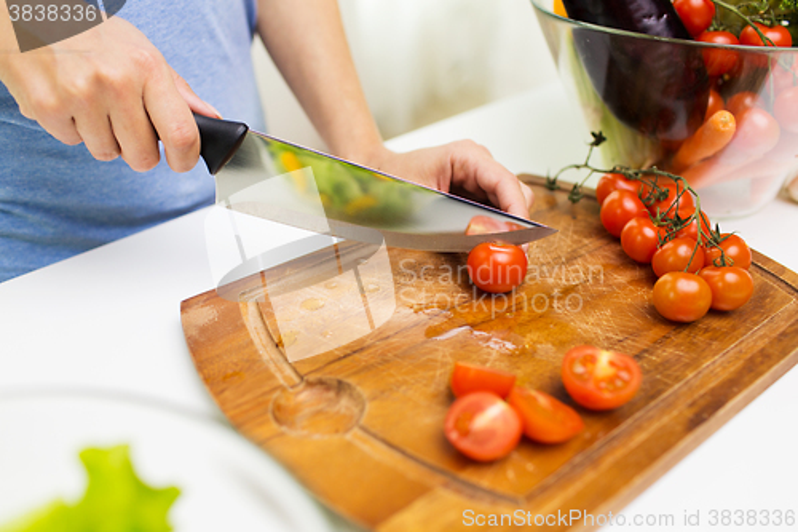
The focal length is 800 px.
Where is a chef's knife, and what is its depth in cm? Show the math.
Pixel: (342, 195)
Edges: (201, 154), (556, 230)
Apparent size = sqrt((556 - 201)**2 + (230 - 154)**2) = 363 px
True size ~ 21.4 cm
Depth = focal length * true size / apparent size = 800 * 21.4 / 363 = 47.2 cm
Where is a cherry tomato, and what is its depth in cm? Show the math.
Pixel: (600, 377)
Edges: (562, 368), (639, 387)
Apparent size = sqrt((639 - 562)**2 + (387 - 368)**2) = 79 px
True size ~ 3.7 cm
Depth = focal length * true size / apparent size = 800 * 3.7 / 79 = 37.5 cm
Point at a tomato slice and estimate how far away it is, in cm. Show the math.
Pixel: (482, 427)
Edges: (447, 414), (519, 440)
Apparent size = sqrt((519 - 447)**2 + (440 - 414)**2) = 77 px
True size ~ 3.3 cm
Depth = focal length * true size / apparent size = 800 * 3.3 / 77 = 34.3 cm
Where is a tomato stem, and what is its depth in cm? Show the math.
Pixel: (653, 198)
Edges: (564, 166), (730, 259)
Apparent size = sqrt((730 - 564)**2 + (259 - 166)**2) = 190 px
True size ~ 12.0 cm
Depth = focal length * true size / apparent size = 800 * 12.0 / 190 = 50.5 cm
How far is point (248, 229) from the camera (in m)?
0.507
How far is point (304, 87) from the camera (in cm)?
62.8
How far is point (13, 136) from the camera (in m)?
0.512
